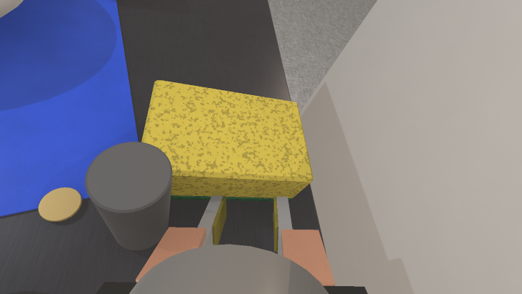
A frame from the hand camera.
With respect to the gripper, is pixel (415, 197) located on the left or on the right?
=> Right
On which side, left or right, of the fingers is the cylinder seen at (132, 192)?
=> Left
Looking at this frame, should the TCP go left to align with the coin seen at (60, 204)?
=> Yes
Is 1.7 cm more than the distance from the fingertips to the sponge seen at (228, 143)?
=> No
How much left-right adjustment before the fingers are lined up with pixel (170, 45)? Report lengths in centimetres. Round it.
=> Left: 8 cm
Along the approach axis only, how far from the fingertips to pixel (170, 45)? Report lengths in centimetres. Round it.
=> 11 cm
